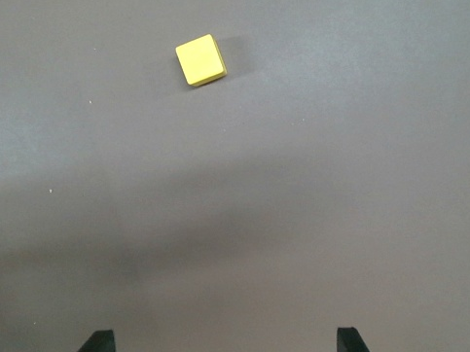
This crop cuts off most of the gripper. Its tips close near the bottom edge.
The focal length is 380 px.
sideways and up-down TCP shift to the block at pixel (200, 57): 51 millimeters left, 202 millimeters up
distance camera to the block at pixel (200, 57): 483 millimeters
